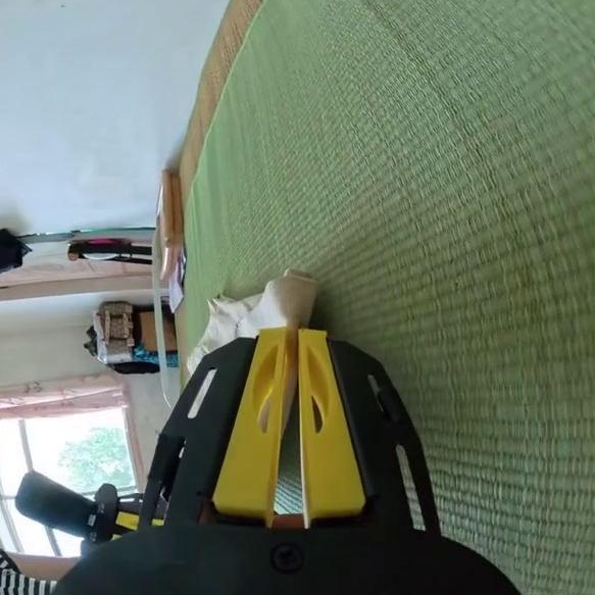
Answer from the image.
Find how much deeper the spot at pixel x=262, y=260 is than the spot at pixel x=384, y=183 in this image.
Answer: Around 25.1cm, I think.
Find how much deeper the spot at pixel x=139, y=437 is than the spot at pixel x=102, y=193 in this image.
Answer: Around 233.4cm, I think.
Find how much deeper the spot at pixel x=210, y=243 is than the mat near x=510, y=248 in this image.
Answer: Around 70.4cm, I think.
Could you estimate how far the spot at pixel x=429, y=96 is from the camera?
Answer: Looks like 20.2cm.
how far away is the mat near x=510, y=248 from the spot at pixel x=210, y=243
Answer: About 82.2cm.
